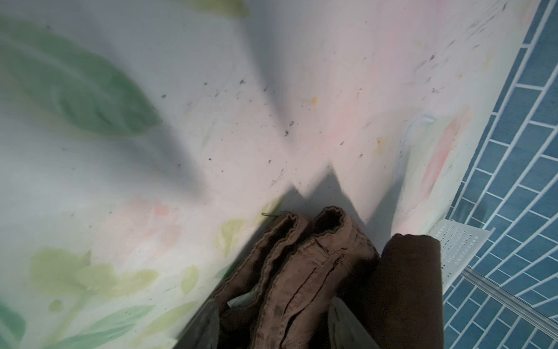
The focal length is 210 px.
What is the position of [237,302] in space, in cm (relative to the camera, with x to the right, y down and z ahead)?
(-3.5, 10.1, 17.1)

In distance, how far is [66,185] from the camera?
82 millimetres

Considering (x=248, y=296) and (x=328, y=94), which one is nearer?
(x=328, y=94)

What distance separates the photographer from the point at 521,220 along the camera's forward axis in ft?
1.77

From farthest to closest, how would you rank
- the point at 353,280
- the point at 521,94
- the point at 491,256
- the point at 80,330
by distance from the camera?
1. the point at 491,256
2. the point at 521,94
3. the point at 353,280
4. the point at 80,330

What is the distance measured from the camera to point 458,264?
1.750 feet

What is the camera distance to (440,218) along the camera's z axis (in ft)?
2.11

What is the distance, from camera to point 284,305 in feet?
0.53

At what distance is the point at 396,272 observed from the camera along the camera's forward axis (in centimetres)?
19.8

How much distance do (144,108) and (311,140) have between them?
105mm

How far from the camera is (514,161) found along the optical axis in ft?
1.54

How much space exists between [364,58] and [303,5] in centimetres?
6.4

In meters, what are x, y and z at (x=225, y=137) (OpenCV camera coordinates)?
(-0.029, -0.018, 0.114)

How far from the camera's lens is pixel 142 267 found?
11.8 cm

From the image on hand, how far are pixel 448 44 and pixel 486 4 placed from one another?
0.06m

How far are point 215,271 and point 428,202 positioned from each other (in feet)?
1.73

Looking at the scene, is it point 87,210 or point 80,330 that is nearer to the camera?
point 87,210

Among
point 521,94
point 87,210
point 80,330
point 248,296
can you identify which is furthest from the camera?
point 521,94

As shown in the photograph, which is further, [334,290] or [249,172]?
[334,290]

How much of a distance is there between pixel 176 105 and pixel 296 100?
0.07m

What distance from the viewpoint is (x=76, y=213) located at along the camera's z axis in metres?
0.09

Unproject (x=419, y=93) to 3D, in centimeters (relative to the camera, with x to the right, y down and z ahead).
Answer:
(14.3, -7.6, 22.2)

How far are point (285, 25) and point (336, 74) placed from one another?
0.161 ft
